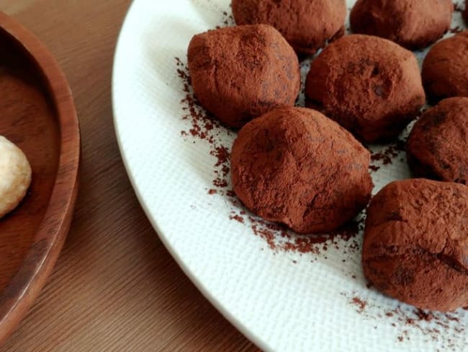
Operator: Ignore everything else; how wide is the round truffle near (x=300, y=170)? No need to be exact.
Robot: roughly 3 centimeters
